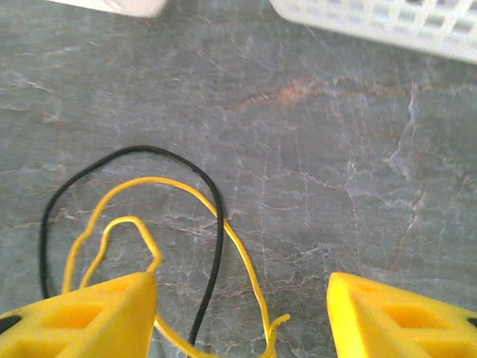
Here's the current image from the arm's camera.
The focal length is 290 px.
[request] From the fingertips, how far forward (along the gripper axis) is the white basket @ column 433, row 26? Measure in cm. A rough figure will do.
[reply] 7 centimetres.
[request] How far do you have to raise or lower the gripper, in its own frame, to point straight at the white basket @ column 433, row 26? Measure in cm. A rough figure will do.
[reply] Up 8 centimetres.
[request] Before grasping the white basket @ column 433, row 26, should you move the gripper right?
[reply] Yes.
